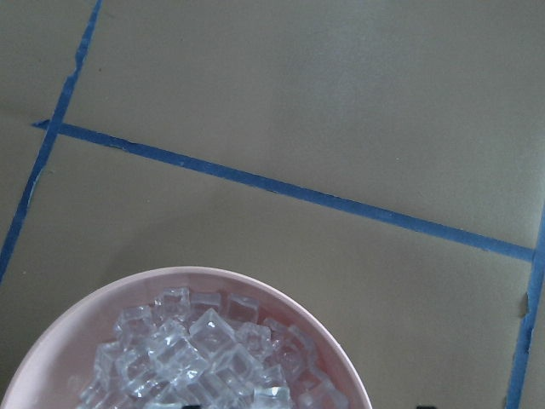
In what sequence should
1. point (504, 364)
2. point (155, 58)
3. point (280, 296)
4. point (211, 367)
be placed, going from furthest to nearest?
point (155, 58), point (504, 364), point (211, 367), point (280, 296)

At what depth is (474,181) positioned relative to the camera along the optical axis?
31.4cm

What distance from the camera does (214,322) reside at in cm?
24.3

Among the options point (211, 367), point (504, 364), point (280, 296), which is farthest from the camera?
point (504, 364)

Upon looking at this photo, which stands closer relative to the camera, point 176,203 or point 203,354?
point 203,354

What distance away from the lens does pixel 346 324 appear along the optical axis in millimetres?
302

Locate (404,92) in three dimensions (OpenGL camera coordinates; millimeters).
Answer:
(108, 92, -327)

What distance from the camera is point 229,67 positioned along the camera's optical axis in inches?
13.18

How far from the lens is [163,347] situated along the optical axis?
0.769ft

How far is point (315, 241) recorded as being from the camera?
0.312 metres

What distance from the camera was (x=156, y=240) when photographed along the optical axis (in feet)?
1.037

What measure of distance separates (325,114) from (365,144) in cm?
4.1

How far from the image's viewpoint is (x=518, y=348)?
0.296 m

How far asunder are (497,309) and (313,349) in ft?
0.508

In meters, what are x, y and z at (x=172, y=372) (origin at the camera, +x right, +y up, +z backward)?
(-0.059, -0.099, -0.231)

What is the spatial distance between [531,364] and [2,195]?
43.8 cm

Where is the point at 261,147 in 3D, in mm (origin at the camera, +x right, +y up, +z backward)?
(-10, 46, -324)

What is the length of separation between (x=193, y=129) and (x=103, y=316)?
162 millimetres

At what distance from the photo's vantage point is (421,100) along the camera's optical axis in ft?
1.067

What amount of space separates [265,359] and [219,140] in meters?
0.175

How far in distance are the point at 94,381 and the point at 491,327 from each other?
11.32 inches

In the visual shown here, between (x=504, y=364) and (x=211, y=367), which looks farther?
(x=504, y=364)

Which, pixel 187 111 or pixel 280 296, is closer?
pixel 280 296
